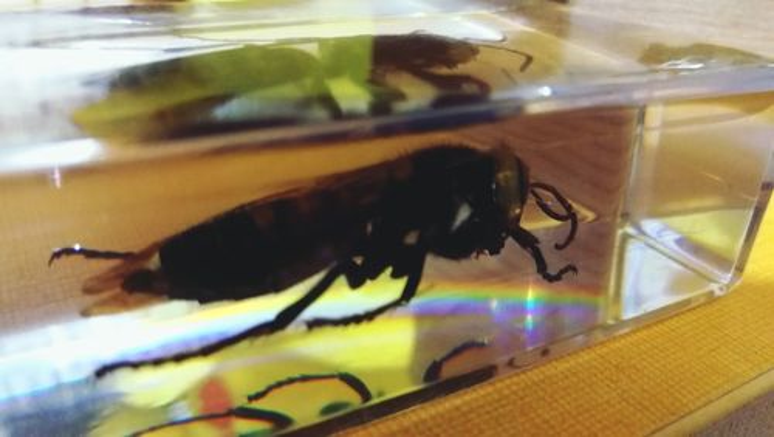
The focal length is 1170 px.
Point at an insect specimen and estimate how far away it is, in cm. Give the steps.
Pixel: (342, 237)
Edge pixels: (87, 289), (556, 191)
Span in the image = sqrt((556 - 87)^2 + (289 - 191)^2) = 479 px
Actual span: about 3.8 cm
Depth = focal length * actual span / span in the image = 1170 * 3.8 / 479 = 9.3 cm
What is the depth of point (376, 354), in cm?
9.8
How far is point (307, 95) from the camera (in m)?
0.086
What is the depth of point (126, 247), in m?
0.090
